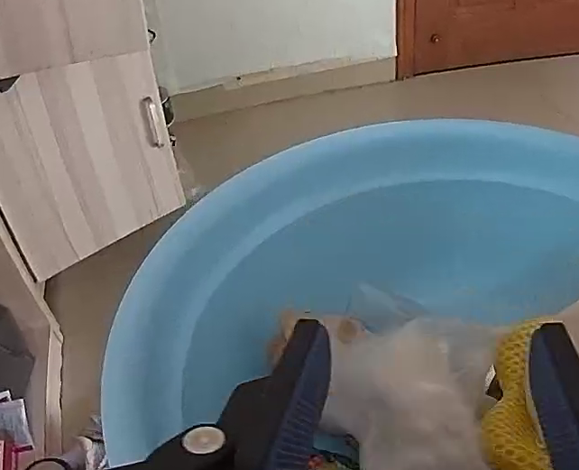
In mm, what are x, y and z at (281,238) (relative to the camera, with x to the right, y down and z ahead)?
(-4, 2, 253)

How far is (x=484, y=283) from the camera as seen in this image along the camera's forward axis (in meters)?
0.275

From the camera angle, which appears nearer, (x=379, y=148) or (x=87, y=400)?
(x=379, y=148)

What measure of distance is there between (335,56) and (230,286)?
144.3 cm

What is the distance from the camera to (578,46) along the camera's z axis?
1671mm

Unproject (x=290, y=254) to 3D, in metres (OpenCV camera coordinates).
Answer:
(0.000, 0.009, 0.256)

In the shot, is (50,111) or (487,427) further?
(50,111)

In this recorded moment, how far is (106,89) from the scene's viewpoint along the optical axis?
866 mm

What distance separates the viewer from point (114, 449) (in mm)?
152

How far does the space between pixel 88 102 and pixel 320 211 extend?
2.372ft

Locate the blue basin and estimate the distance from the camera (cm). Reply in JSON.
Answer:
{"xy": [280, 238], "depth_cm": 25.4}

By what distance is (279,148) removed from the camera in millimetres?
1410

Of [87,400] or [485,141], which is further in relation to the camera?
[87,400]

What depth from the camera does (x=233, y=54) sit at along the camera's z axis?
1.502 m

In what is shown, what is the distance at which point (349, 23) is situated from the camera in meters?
1.505

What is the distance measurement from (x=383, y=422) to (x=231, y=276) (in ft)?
0.385

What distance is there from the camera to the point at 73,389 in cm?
92.5

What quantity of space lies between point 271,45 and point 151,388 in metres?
1.451
